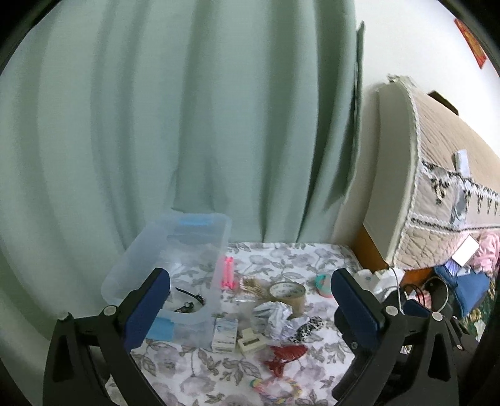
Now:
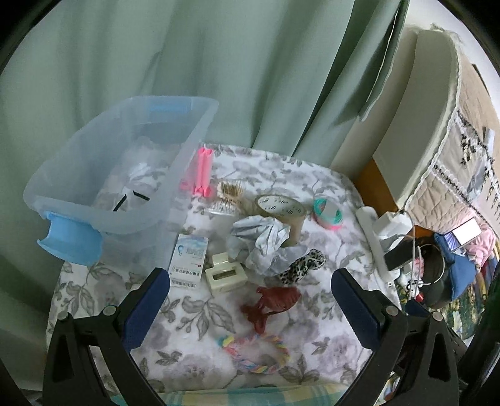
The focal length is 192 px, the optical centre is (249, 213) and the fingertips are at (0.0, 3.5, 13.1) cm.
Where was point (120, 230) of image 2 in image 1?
[188, 322]
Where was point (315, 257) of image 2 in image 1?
[315, 322]
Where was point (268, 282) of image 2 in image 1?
[283, 343]
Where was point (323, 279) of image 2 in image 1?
[326, 336]
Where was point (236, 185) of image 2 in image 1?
[253, 278]
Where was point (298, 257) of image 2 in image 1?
[301, 324]
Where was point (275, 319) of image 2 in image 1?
[290, 367]
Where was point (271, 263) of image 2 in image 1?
[281, 331]
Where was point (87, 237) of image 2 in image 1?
[165, 326]
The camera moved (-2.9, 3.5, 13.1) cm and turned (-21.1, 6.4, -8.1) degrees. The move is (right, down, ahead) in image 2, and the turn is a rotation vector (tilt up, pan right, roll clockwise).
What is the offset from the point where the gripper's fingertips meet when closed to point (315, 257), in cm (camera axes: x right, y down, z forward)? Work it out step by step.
Match in image 1: (315, 322)
Lens distortion: too large to triangulate
Depth by eye ≈ 27.2 cm
Right of the camera ≈ 9.9 cm
Down from the camera ≈ 6.6 cm
Offset = (right, down, depth) - fingertips = (9.9, 6.6, 27.2) - (0.0, 3.5, 13.1) = (9.9, 3.1, 14.1) cm
Between the fingers? no
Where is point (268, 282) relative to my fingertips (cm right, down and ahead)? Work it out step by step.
Match in image 1: (283, 343)
Lens distortion: too large to triangulate
Depth by eye ≈ 27.6 cm
Right of the camera ≈ 2.8 cm
Down from the camera ≈ 10.4 cm
Offset = (right, down, depth) - fingertips = (2.8, 10.4, 27.6) - (0.0, 3.5, 13.1) = (2.8, 6.9, 14.5) cm
Between the fingers? no
